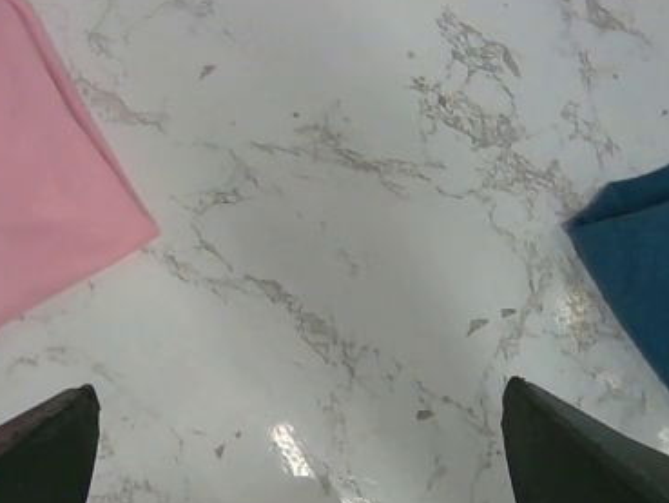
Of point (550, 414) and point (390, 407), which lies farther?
point (390, 407)

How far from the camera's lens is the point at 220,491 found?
420mm

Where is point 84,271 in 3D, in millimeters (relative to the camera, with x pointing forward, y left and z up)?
(425, 152, -12)

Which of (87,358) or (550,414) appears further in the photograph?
(87,358)

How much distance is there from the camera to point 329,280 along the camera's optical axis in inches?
17.17

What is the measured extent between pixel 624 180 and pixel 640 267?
0.183 ft

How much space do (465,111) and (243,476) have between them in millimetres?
261

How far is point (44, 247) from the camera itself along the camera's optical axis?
16.46 inches

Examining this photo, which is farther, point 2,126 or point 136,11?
point 136,11

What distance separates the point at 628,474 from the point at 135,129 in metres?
0.40

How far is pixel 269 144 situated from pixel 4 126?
157mm

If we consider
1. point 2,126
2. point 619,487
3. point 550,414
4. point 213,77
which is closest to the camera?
point 619,487

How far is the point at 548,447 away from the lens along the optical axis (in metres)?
0.12

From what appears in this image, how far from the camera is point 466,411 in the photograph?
0.43 m

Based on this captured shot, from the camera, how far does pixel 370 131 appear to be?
447 mm

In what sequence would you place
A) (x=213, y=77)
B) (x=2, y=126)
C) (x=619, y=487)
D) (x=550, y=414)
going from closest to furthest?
1. (x=619, y=487)
2. (x=550, y=414)
3. (x=2, y=126)
4. (x=213, y=77)

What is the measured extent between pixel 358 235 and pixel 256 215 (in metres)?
0.06

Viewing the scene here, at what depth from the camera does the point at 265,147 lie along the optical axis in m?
0.45

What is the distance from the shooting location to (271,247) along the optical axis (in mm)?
438

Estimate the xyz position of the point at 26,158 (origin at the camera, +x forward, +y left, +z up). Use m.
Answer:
(0.418, 0.183, 0.055)

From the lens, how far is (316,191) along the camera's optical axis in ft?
1.45

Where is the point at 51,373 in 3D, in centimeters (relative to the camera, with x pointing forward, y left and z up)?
(42.8, 17.5, -7.5)

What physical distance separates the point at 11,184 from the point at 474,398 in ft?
1.00
